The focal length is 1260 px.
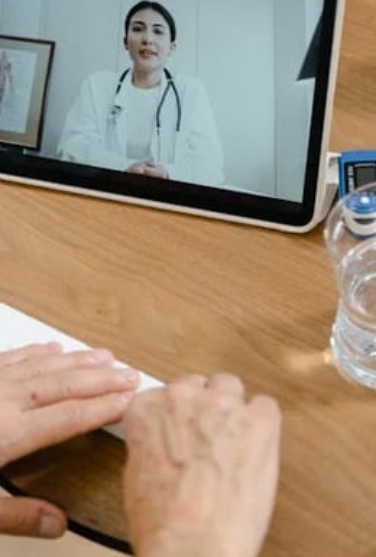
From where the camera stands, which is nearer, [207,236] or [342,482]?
[342,482]

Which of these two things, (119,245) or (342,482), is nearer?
(342,482)

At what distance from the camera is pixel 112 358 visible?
40.7 inches

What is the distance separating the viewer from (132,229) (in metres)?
1.17

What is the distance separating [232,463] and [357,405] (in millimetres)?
139

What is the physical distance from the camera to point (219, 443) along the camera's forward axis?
95 centimetres

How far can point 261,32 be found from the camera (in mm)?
1091

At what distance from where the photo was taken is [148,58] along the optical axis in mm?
1122

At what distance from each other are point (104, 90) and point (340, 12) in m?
0.22

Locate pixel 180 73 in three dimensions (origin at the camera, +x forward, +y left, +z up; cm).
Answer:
(112, 1, 18)

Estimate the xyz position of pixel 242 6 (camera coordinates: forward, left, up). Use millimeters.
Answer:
(1088, -46, 233)

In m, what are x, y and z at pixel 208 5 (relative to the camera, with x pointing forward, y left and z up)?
(1.10, -0.02, 0.24)

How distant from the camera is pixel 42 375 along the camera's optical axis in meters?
1.01

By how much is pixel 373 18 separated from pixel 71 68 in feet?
1.19

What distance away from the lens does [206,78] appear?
112cm

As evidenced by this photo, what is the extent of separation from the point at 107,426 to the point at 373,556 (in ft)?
0.75

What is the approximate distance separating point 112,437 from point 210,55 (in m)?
0.35

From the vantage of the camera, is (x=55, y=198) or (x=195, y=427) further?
(x=55, y=198)

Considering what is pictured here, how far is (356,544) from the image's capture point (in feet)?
3.11

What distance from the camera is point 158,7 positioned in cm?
111

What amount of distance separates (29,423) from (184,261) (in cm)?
24
